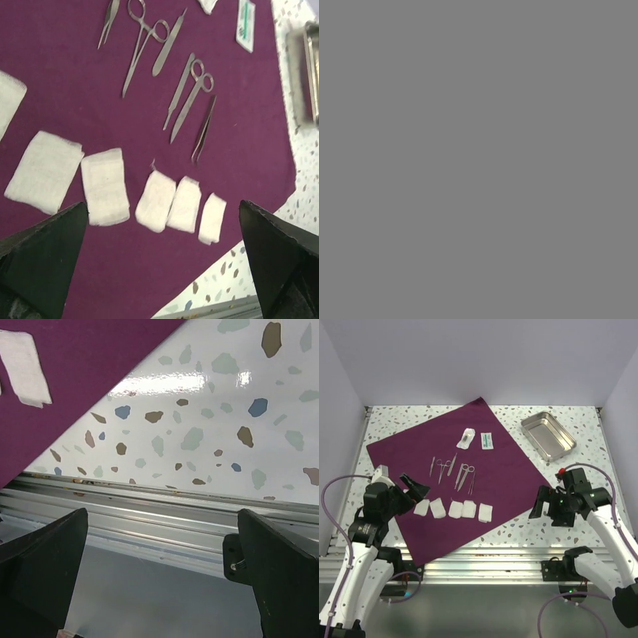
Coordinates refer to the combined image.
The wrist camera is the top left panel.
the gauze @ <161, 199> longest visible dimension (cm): 7
